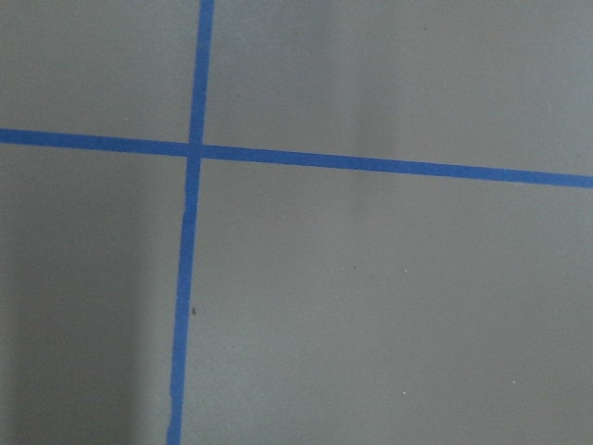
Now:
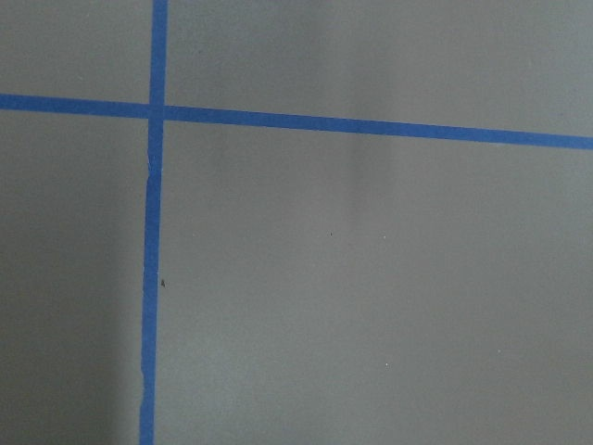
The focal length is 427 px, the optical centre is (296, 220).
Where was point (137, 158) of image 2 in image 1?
[175, 192]
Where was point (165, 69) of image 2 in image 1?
[204, 111]
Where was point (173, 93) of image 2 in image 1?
[211, 133]
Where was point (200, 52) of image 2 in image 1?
[237, 96]
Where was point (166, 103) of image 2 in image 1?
[204, 142]
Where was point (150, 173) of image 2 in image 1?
[186, 207]
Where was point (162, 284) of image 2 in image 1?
[193, 312]
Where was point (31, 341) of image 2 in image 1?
[70, 362]
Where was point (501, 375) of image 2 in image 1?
[516, 410]
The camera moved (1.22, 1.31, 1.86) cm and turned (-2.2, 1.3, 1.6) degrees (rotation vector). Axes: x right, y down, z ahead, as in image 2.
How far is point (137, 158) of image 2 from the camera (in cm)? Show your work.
In image 1: (175, 192)
Lens distortion: small
Corrected for the turn = (175, 192) rotated by (2.2, -1.3, -1.6) degrees = (163, 179)
Shift in x = 163 - 137 = 26 px
Pixels from centre = 163 - 296 = -133 px
Depth = (focal length * move right - pixels from centre * move ahead) / shift = (427 * 1.22 - (-133) * 1.86) / 26 = (520.94 - (-247.38)) / 26 = 768.32 / 26 = 29.6 cm
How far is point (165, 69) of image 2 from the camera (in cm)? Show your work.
In image 1: (204, 111)
Lens distortion: small
Corrected for the turn = (204, 111) rotated by (2.2, -1.3, -1.6) degrees = (189, 96)
Shift in y = 96 - 69 = 27 px
Pixels from centre = 96 - 220 = -124 px
Depth = (focal length * move down - pixels from centre * move ahead) / shift = (427 * 1.31 - (-124) * 1.86) / 27 = (559.37 - (-230.64)) / 27 = 790.01 / 27 = 29.3 cm
